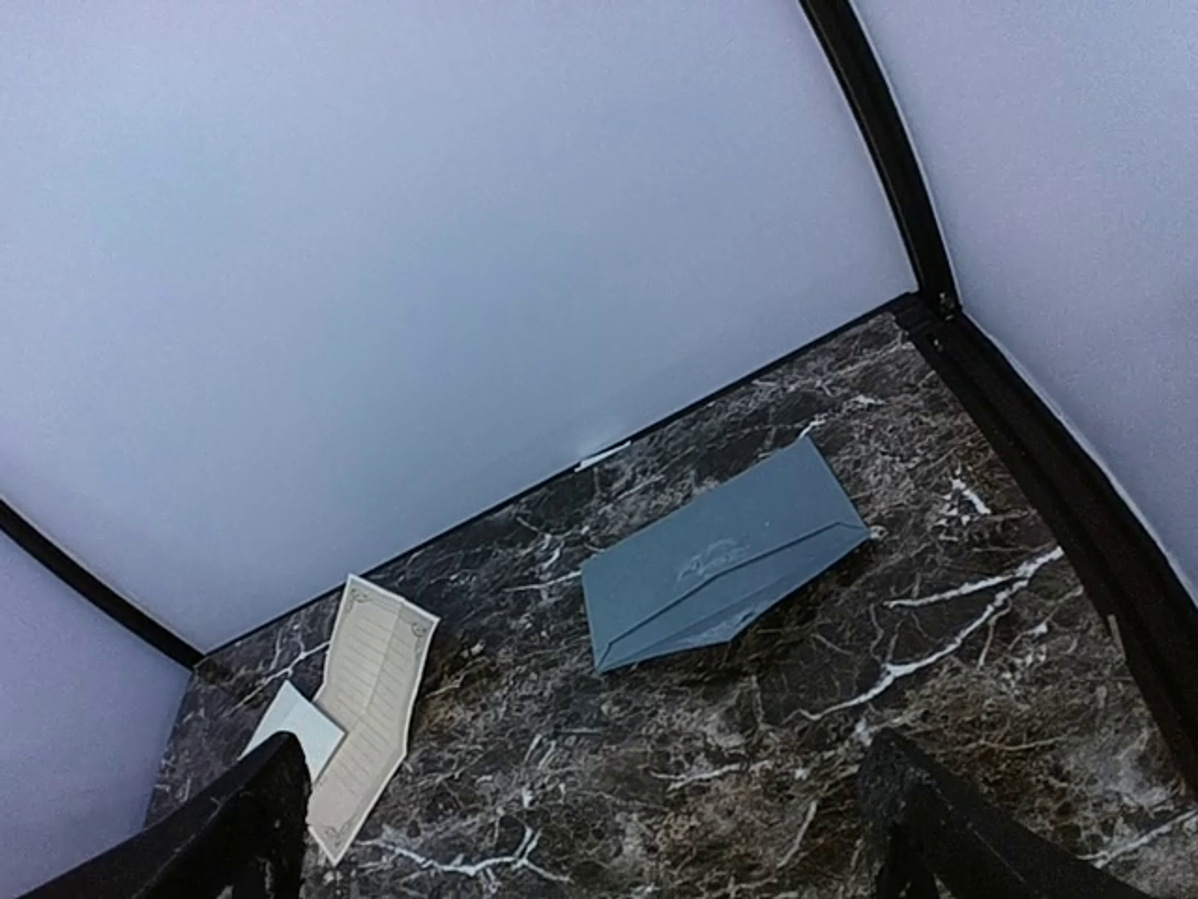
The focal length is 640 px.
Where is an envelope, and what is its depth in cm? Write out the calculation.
Pixel: (693, 579)
Edge pixels: (592, 637), (844, 494)
Apparent span = sqrt((844 - 592)**2 + (637 - 494)**2) = 290 px
True span ~ 21.7 cm
Depth = focal length * true span / apparent span = 640 * 21.7 / 290 = 47.9 cm
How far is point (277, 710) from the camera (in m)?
0.662
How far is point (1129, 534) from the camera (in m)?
0.284
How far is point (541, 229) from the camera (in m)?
0.523
